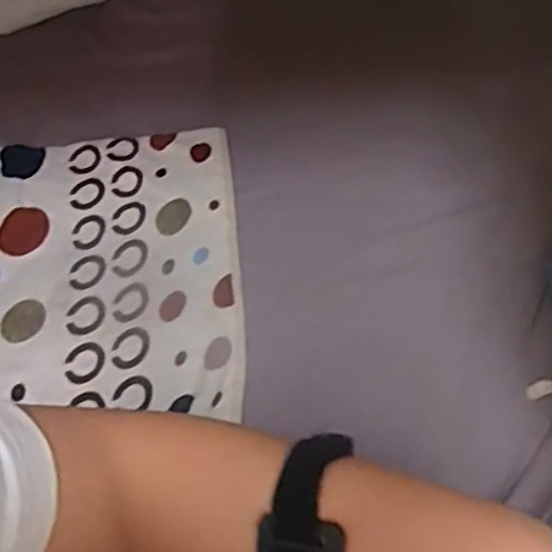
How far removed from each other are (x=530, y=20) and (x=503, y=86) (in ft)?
0.431

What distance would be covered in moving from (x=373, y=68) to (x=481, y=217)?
34.1cm

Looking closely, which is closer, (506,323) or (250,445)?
(250,445)

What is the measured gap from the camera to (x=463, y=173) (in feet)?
3.620

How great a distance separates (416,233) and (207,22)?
56.5 centimetres

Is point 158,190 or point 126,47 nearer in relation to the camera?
point 158,190

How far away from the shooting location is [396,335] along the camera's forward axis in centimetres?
104.2

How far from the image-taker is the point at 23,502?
0.908 ft

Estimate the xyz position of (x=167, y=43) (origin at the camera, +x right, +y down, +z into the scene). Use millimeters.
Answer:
(-200, -428, 1271)

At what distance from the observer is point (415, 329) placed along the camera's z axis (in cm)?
104.0

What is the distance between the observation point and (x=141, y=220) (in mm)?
1097

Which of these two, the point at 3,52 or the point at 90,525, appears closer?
the point at 90,525

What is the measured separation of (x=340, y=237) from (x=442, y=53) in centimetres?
38.3

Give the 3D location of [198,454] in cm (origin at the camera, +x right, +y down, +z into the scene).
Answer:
(-3.5, 7.7, 33.4)

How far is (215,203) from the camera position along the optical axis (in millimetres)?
1092

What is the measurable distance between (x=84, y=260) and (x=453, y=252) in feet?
1.789

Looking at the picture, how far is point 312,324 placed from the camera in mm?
1072

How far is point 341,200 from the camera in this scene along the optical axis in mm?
1118

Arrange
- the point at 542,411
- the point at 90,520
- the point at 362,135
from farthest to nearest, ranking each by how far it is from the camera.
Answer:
1. the point at 362,135
2. the point at 542,411
3. the point at 90,520

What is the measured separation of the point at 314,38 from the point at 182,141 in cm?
32.7

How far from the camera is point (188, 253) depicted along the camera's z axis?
1069mm

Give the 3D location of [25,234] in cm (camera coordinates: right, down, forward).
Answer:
(-38.7, -6.4, 109.7)

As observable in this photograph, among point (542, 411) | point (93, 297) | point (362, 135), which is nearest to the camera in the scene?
point (542, 411)
